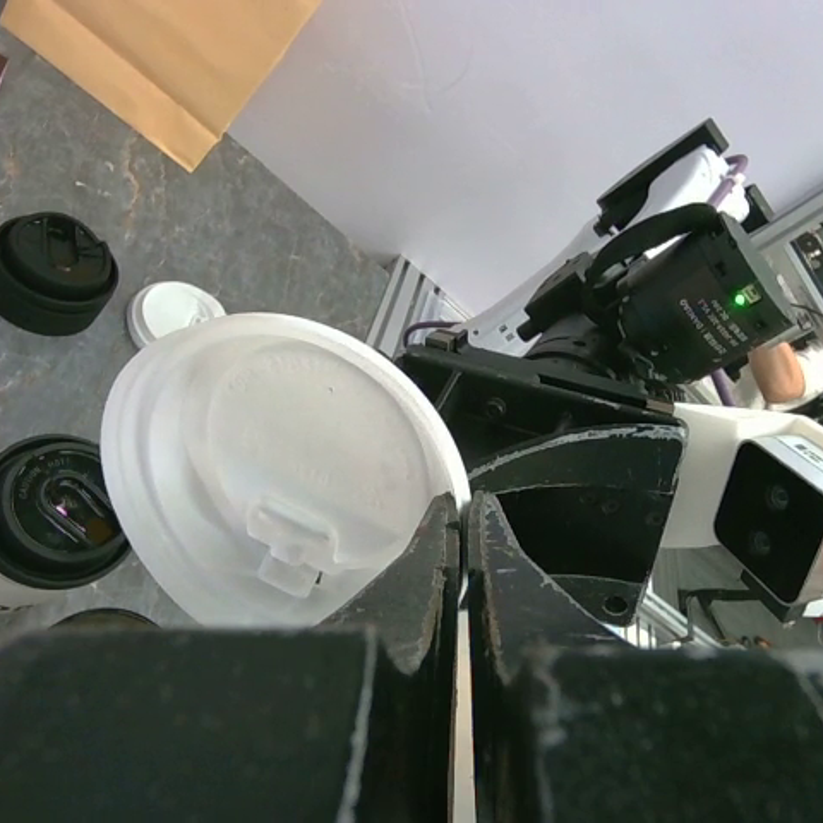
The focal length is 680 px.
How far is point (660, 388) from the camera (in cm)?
28.8
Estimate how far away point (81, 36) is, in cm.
64.9
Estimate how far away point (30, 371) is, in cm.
51.5
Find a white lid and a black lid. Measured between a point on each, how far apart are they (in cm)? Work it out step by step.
White lid: pixel (276, 462), depth ≈ 17.1 cm
Black lid: pixel (40, 515), depth ≈ 35.8 cm
Offset across the image ≈ 18.7 cm
Depth offset = 35.8 - 17.1 = 18.7 cm
Total distance = √(offset across the image² + depth offset²) = √(18.7² + 18.7²) = 26.4 cm
